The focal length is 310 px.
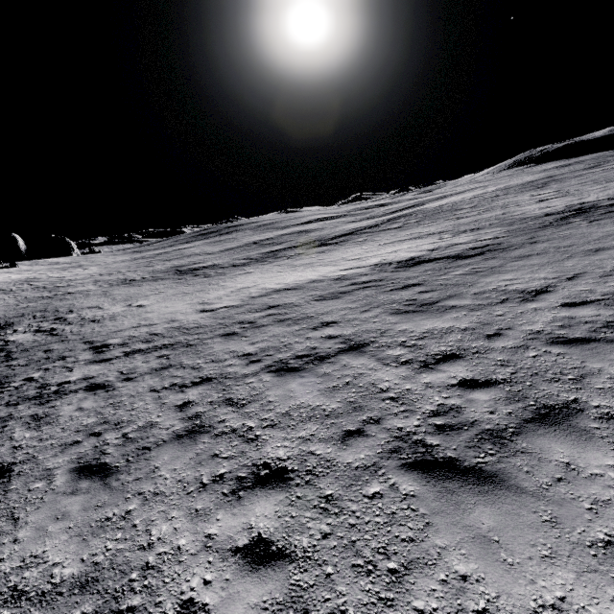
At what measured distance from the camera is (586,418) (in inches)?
161

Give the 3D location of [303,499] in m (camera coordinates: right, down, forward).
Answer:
(-0.04, 2.47, 3.94)

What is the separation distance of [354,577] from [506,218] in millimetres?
21513

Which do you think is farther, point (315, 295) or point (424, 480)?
point (315, 295)

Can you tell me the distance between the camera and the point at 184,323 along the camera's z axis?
44.9 feet

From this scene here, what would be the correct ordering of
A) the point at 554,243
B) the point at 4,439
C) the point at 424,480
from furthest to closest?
the point at 554,243 > the point at 4,439 > the point at 424,480

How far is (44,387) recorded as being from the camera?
32.9ft

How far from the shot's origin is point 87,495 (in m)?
4.88

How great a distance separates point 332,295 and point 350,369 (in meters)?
6.50

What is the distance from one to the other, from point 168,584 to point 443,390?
4.62 meters

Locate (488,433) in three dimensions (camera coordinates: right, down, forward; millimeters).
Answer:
(2519, 1748, 4254)

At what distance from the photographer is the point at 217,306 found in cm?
1562

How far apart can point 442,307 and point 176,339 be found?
375 inches

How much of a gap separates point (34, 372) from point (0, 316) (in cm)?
1831

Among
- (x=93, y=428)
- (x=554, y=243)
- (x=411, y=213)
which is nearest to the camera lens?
(x=93, y=428)

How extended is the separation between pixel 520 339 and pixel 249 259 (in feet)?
93.7

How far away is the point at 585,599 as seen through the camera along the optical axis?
248 centimetres

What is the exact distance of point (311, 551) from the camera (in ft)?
10.9

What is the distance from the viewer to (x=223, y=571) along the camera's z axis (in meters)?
3.32

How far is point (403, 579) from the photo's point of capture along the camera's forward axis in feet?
9.46

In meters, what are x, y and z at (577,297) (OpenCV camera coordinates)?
(6.56, -0.22, 7.45)

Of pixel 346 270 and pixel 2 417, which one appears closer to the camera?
pixel 2 417

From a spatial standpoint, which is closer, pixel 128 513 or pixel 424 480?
pixel 424 480
